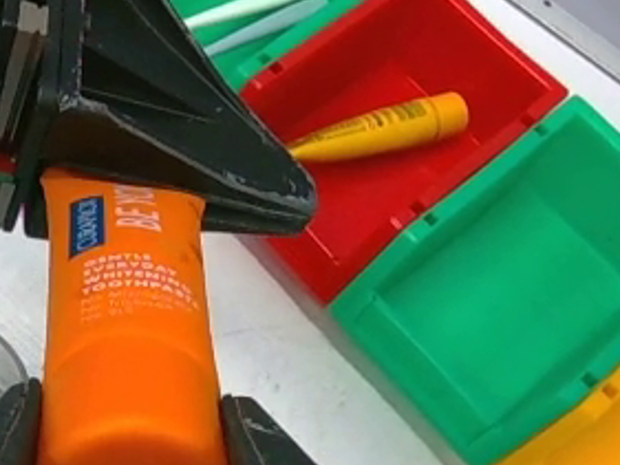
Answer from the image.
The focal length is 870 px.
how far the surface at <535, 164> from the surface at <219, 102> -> Roughly 35.2 cm in a straight line.
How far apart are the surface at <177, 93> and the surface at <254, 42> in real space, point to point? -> About 35.5 cm, straight-line.
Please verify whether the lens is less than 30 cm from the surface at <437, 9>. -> No.
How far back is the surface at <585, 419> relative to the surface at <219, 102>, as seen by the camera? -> Close to 19.4 cm.
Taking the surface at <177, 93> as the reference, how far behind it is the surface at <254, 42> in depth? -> by 34.4 cm
